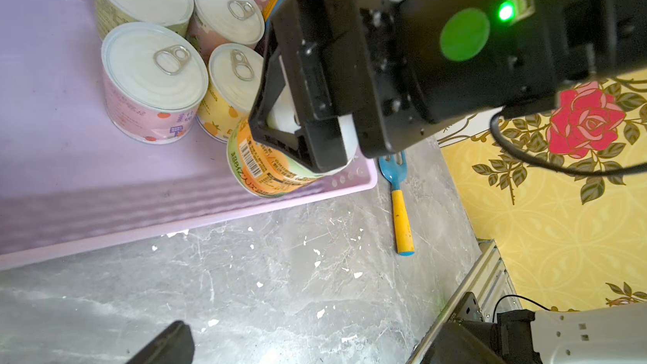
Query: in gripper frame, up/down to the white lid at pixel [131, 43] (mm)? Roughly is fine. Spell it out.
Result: up by ninety-two millimetres
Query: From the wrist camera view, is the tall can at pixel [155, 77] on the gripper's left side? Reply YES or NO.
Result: YES
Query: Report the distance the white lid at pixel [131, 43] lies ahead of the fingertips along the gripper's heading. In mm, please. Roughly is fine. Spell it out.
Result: one hundred sixty-eight millimetres
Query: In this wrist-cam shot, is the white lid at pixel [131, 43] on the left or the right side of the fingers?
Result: left
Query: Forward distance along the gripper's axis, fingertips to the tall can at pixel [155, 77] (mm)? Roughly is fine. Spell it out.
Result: one hundred sixty-two millimetres
